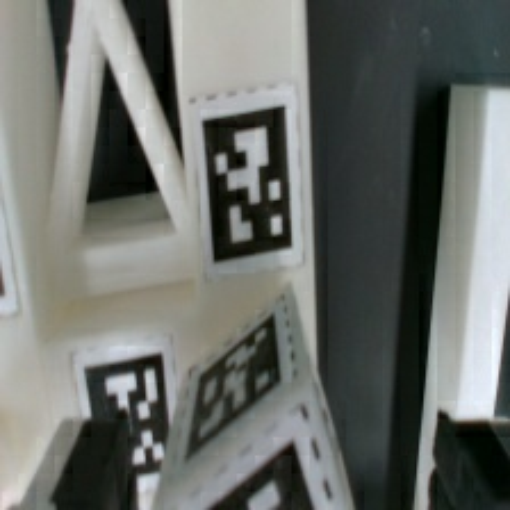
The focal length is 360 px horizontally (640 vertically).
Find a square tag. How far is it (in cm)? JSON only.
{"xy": [247, 146], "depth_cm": 8.6}
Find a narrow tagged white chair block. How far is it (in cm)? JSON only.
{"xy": [474, 251], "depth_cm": 16.8}
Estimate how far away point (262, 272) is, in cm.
9.1
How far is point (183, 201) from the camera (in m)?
0.092
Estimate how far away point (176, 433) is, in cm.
7.6
